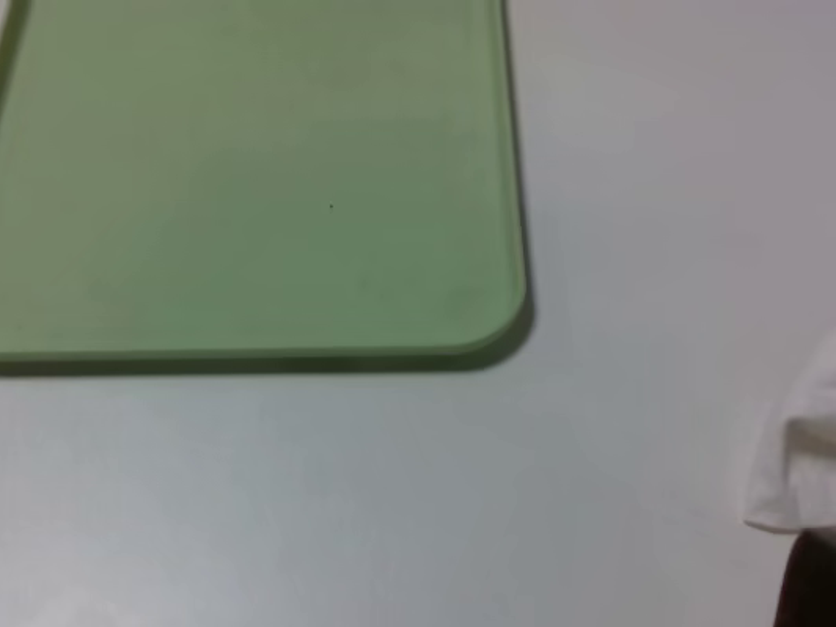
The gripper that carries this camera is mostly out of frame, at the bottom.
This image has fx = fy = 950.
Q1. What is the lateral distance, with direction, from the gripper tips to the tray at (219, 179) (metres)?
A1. Left: 0.056 m.

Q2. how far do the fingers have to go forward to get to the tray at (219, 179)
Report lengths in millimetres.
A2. 319 mm.

